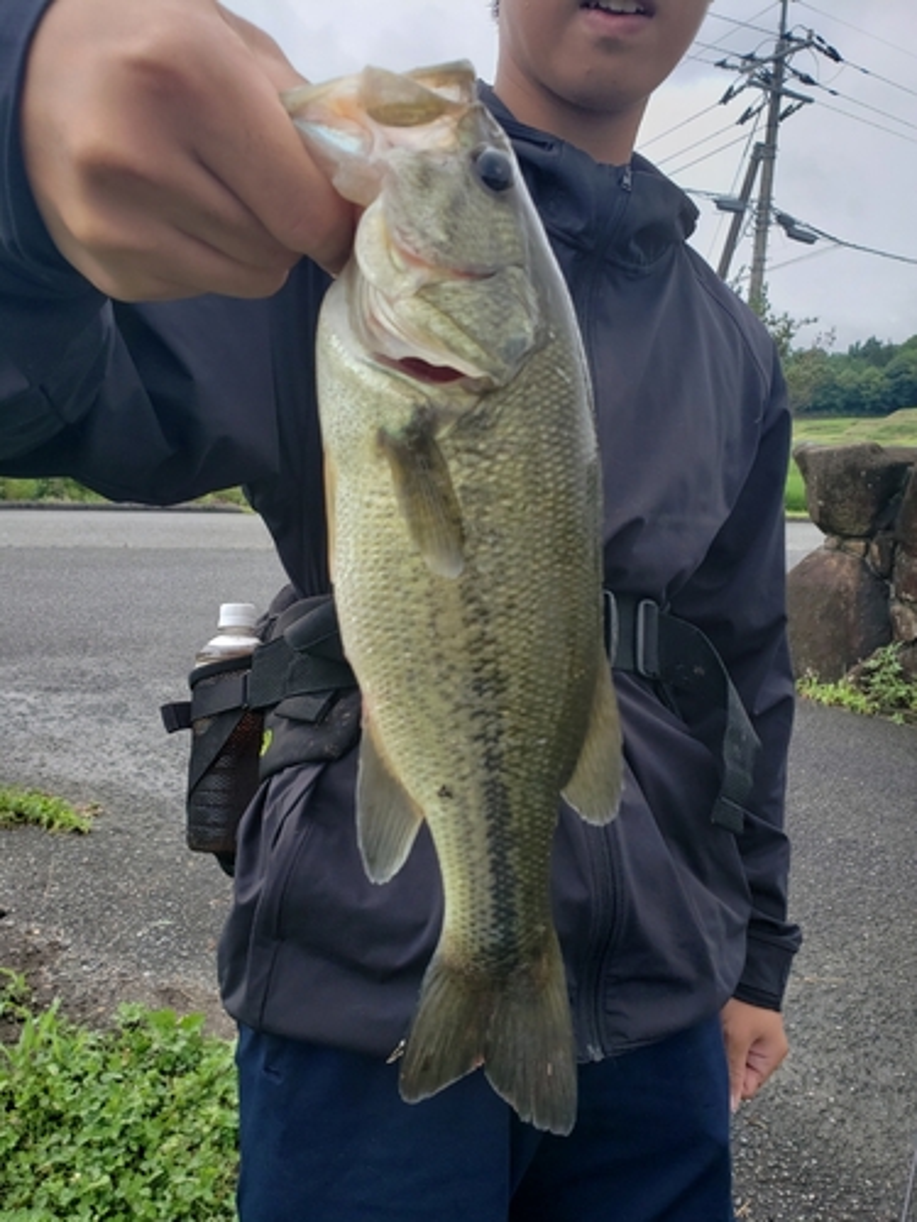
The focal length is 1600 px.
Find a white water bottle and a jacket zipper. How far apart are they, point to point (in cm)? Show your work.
White water bottle: at (238, 744), depth ≈ 124.1 cm
Jacket zipper: at (607, 834), depth ≈ 115.5 cm
Gap in the image plane ≈ 28.5 cm
Depth gap = 124.1 - 115.5 = 8.6 cm
Distance = √(gap in the image plane² + depth gap²) = √(28.5² + 8.6²) = 29.8 cm
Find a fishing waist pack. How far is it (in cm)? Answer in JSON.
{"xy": [324, 709], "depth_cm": 114.5}
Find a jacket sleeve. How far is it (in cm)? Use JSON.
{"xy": [761, 687], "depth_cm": 140.6}
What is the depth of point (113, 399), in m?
0.995
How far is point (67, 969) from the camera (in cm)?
182.1
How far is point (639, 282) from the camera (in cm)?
127.7
